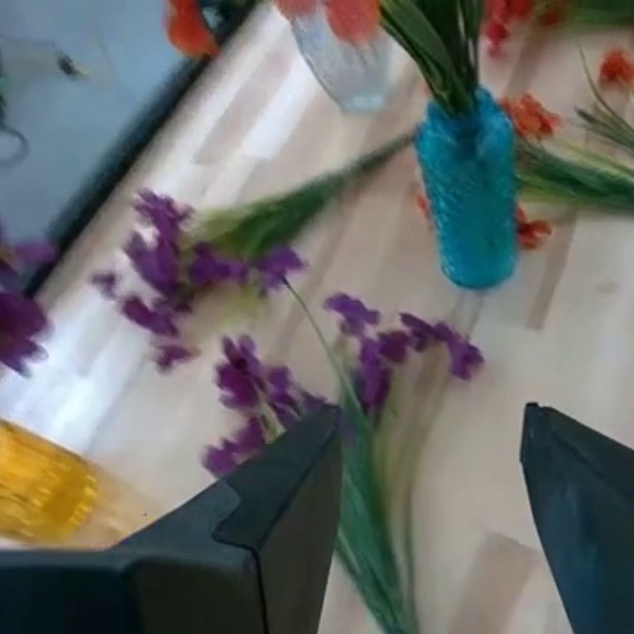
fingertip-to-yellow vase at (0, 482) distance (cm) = 31.4
